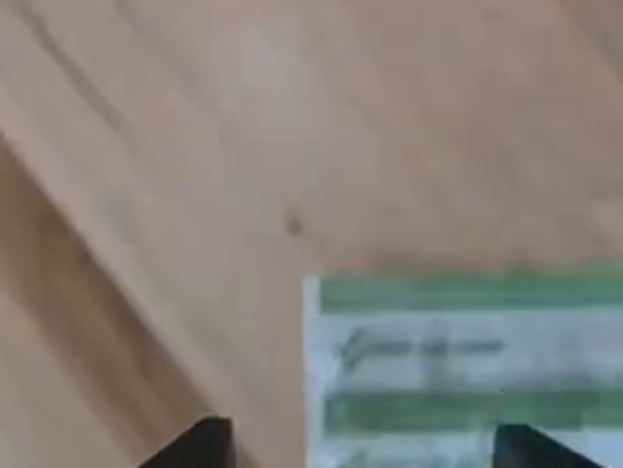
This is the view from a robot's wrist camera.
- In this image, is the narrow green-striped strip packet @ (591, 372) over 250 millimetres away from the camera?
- No.
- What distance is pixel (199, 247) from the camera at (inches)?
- 5.5 inches.
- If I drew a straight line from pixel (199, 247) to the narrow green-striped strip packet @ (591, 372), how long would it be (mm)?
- 67 millimetres.
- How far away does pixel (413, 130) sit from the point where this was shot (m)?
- 0.138 metres.
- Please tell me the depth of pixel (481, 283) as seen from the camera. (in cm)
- 13.4 centimetres.
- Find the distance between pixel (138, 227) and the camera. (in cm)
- 14.2 centimetres.
